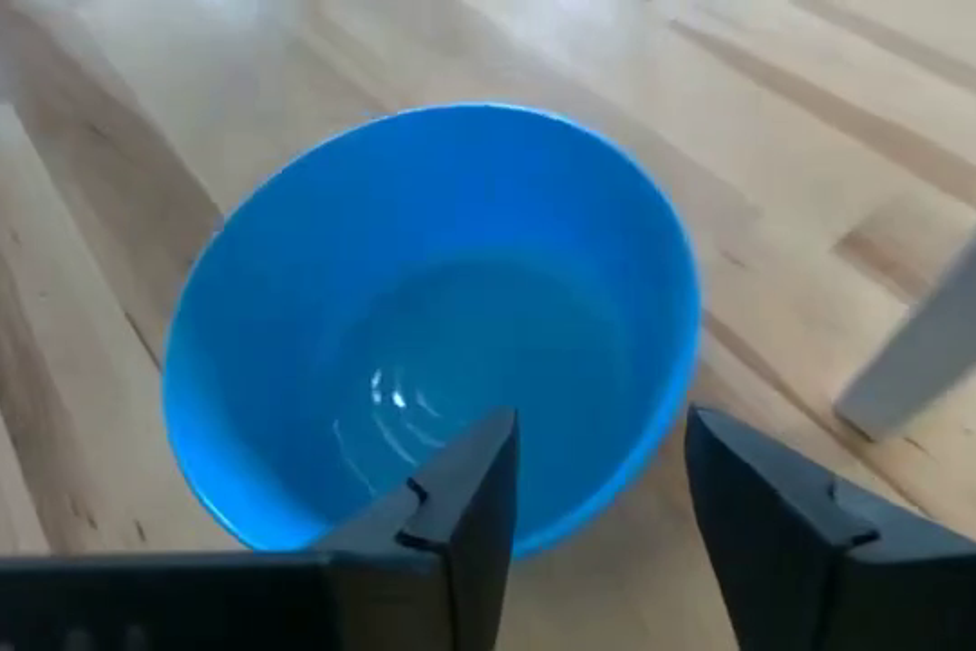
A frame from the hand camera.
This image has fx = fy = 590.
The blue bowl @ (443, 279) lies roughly 90 mm from the fingertips.
